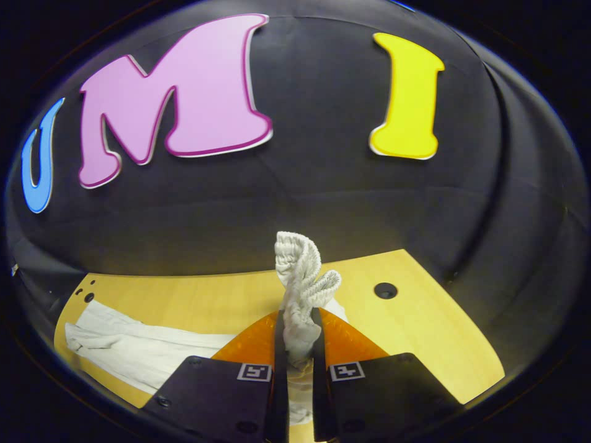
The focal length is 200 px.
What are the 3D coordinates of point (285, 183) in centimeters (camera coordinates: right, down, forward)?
(-1.9, -8.3, 36.8)

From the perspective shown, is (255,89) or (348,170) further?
(348,170)

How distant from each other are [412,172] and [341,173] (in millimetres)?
187

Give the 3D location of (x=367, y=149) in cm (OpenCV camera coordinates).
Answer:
(14.0, -15.9, 34.1)

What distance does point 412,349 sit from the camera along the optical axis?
0.26 metres

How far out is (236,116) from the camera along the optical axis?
25.7 centimetres

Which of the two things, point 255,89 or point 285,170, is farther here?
point 285,170

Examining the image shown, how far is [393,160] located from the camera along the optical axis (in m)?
0.36

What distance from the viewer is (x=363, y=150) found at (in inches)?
13.42

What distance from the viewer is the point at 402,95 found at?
263mm

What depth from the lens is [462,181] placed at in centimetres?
42.8

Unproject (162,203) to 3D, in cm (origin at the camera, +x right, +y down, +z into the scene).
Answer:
(-28.1, -4.5, 34.8)

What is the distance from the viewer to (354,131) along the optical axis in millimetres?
314

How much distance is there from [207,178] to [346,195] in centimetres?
28.6

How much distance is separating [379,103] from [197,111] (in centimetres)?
31.5

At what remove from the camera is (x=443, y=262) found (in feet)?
2.00

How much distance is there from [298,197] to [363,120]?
216 mm

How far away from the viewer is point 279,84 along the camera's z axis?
0.788 ft

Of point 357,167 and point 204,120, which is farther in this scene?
point 357,167

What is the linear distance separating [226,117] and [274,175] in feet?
0.49

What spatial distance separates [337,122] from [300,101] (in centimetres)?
7.6
